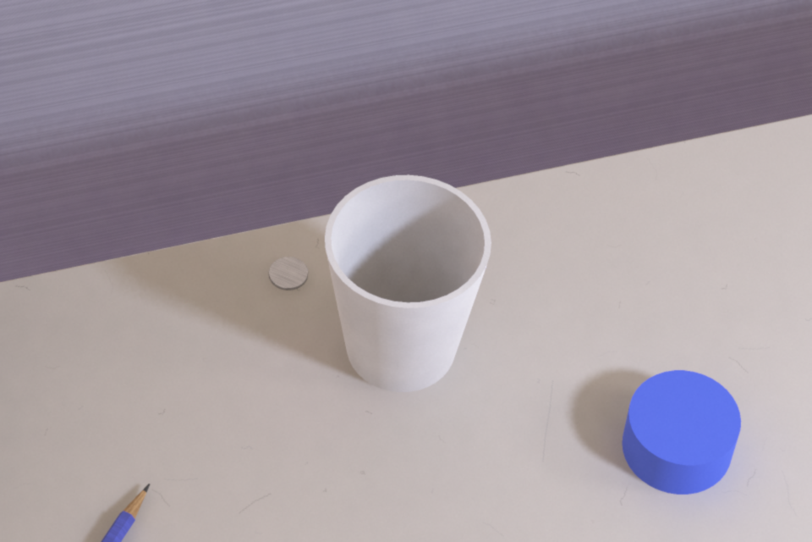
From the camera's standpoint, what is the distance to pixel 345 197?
100.9 cm

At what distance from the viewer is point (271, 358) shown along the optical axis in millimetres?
1058

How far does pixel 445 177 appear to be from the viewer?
1684 mm

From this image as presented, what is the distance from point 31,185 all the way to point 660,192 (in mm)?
582

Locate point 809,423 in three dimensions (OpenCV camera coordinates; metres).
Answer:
(0.195, 0.074, 1.048)

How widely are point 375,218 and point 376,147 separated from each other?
605mm

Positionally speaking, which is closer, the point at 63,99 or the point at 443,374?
the point at 443,374

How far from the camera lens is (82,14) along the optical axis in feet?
4.68

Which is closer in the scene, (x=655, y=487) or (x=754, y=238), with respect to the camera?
(x=655, y=487)

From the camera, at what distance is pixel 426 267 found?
3.461 ft

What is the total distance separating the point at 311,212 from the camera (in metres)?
1.67

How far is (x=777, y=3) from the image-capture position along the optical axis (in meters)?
1.63

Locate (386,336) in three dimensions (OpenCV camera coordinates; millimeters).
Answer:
(-9, 30, 1000)

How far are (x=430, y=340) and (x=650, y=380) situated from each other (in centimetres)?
10.9

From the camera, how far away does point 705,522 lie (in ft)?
3.32

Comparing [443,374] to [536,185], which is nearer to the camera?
[443,374]

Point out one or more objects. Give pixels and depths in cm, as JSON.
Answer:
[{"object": "cylinder", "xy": [681, 432], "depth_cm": 101.0}, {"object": "coin", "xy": [288, 273], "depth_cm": 108.6}]

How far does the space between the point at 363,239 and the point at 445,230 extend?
0.04m
